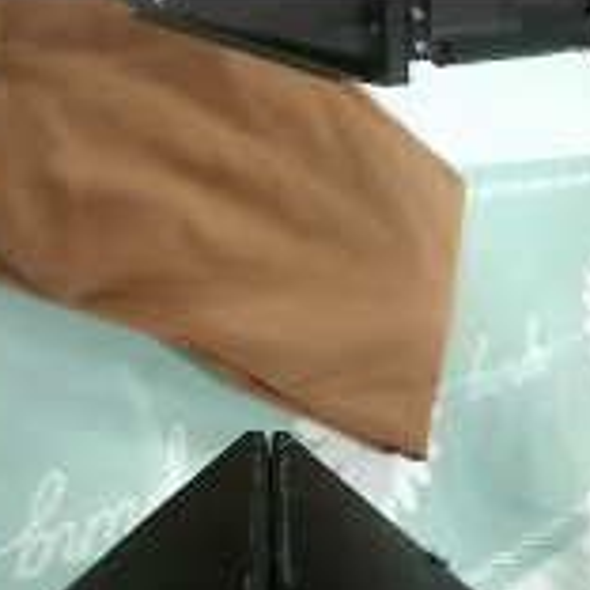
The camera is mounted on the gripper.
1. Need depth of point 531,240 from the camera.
637 millimetres
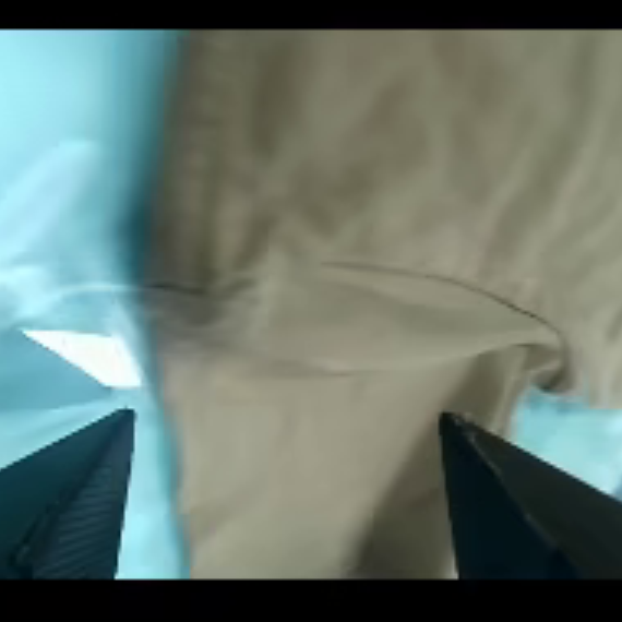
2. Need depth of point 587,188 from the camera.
259 millimetres
